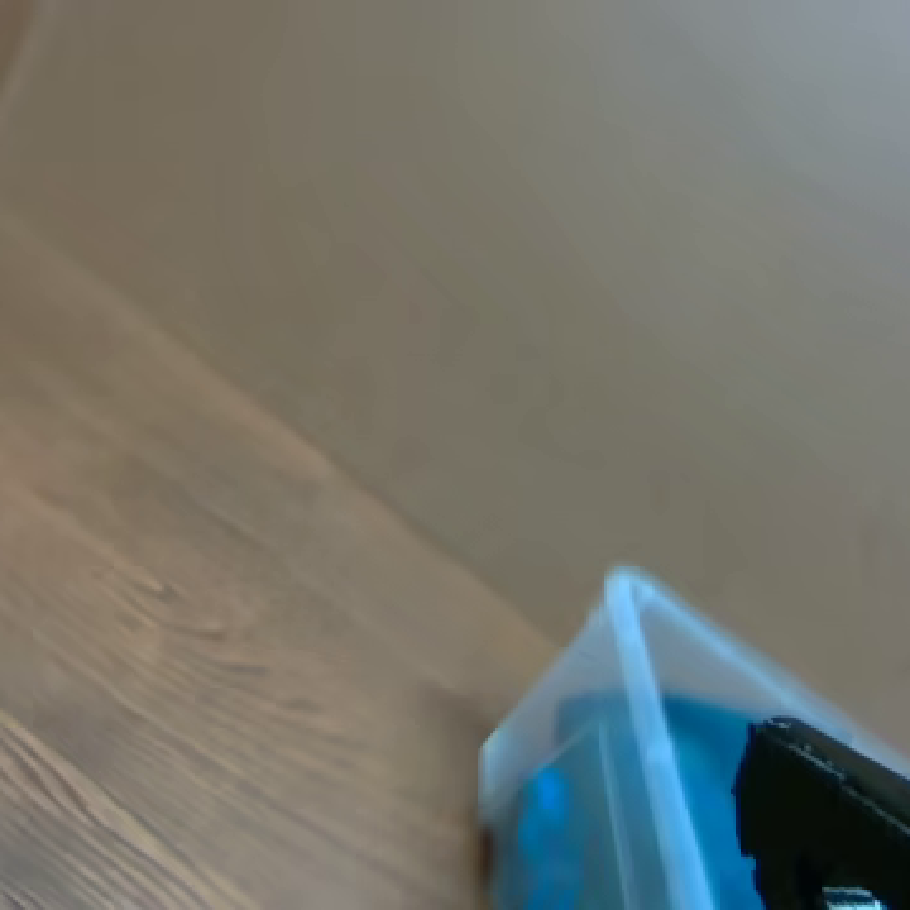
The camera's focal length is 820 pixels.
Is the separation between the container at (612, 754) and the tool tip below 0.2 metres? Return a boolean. false
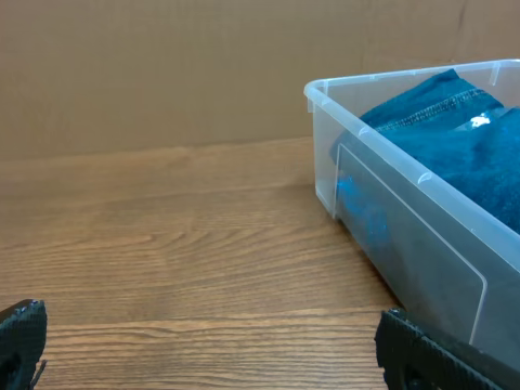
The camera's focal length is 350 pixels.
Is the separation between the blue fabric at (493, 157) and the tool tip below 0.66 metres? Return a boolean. true
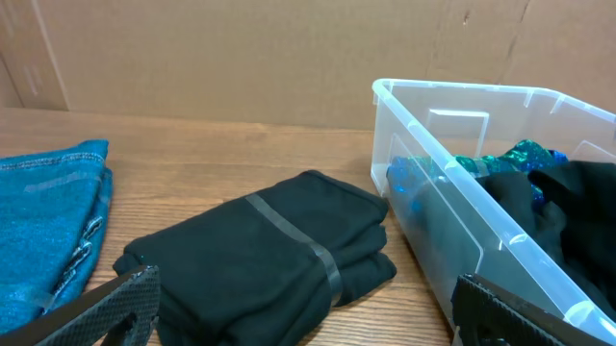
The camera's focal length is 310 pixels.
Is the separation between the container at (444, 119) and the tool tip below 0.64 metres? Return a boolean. true
